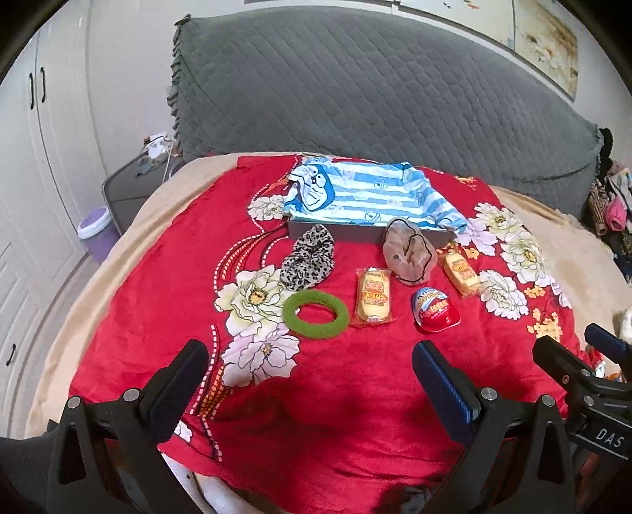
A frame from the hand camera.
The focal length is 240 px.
### Which side of the red egg-shaped sweet do I nudge, left or right, so it ends up farther from the middle of the image?
left

### If a robot mixed up left and right and fetched what it thought was the right one of the red egg-shaped sweet and the leopard scrunchie near (x=309, y=256) in this image, which would it bring, the red egg-shaped sweet or the leopard scrunchie near (x=309, y=256)?
the leopard scrunchie

### If the robot pushed the leopard scrunchie near (x=309, y=256) sideways toward the sheer brown scrunchie near (x=409, y=252), would it push to the left or right, as seen by the camera?
right

